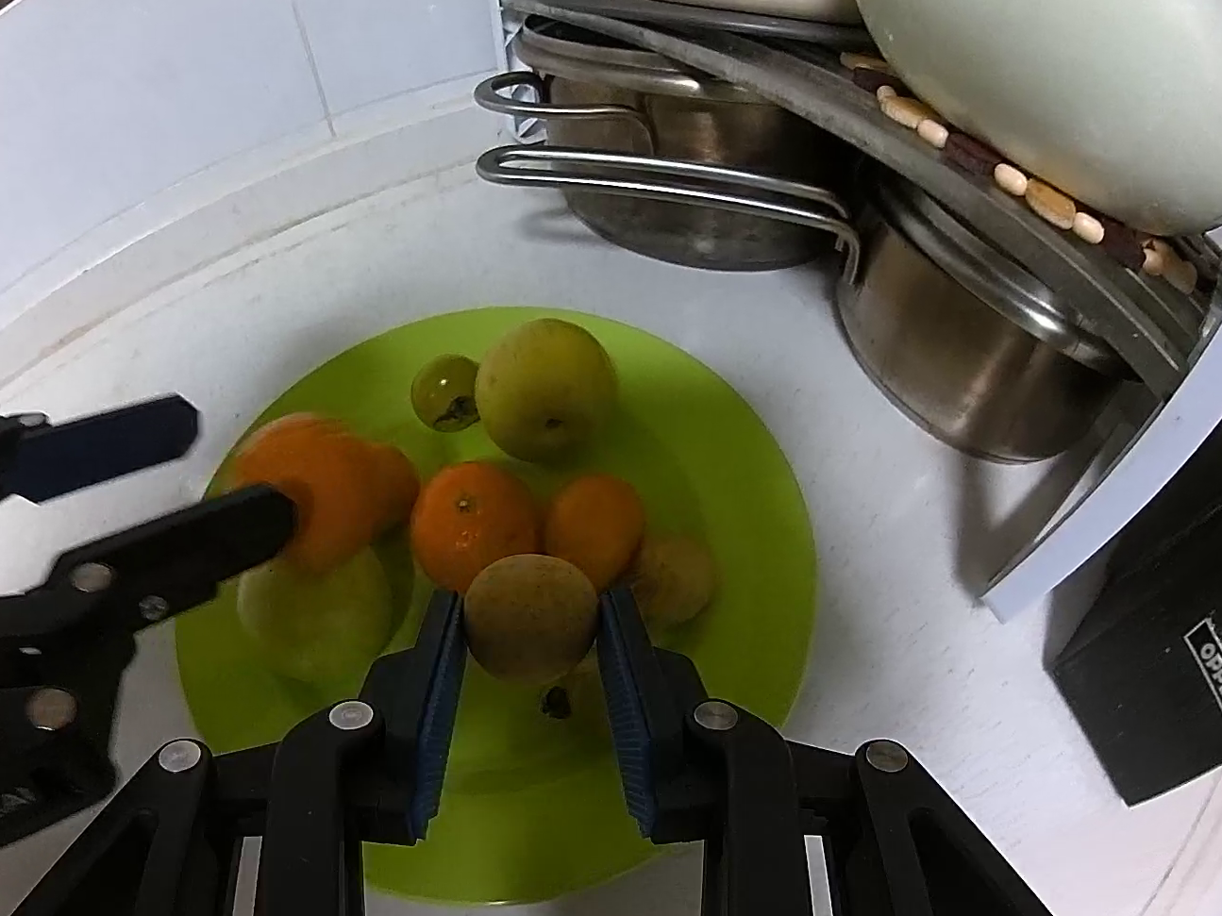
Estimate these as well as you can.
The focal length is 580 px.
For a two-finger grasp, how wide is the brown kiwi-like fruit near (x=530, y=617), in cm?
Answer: 2.6 cm.
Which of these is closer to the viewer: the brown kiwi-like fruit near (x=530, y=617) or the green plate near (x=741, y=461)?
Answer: The brown kiwi-like fruit.
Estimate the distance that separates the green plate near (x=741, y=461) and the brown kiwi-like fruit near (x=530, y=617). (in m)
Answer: 0.115 m.
